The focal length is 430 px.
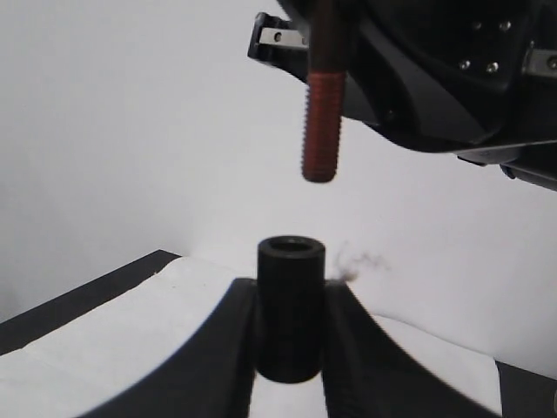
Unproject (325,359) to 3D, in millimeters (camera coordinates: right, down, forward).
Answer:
(11, 41, 106)

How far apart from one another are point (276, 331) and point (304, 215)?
1.993 feet

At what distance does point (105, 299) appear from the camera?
692 millimetres

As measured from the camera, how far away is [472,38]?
132mm

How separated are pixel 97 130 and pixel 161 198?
0.179 m

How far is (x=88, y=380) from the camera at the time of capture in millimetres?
519

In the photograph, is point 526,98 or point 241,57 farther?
point 241,57

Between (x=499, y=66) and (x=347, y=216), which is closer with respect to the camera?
(x=499, y=66)

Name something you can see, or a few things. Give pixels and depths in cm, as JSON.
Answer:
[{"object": "red threaded bolt", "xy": [319, 131], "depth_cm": 10.7}, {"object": "black sleeve", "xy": [291, 292], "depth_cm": 10.2}]

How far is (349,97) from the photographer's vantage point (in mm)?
156

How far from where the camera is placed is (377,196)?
0.659 meters

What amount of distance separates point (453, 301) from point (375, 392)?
0.660 metres

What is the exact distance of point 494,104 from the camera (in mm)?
131

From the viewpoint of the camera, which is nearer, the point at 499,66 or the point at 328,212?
the point at 499,66

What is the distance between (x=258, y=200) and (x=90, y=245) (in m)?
0.420

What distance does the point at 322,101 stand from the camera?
0.105 m

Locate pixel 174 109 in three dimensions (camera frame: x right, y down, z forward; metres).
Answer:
(-0.180, -0.140, 0.742)

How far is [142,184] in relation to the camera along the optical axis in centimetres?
82.1
